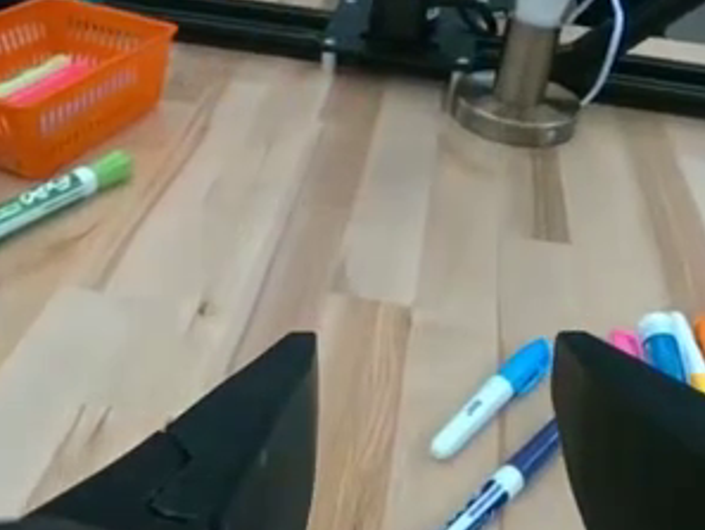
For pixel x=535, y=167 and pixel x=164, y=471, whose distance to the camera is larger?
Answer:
Pixel x=535, y=167.
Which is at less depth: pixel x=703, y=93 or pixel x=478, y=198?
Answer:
Pixel x=478, y=198.
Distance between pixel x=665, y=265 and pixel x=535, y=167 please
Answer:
4.8 inches.
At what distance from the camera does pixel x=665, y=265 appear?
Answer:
17.5 inches.
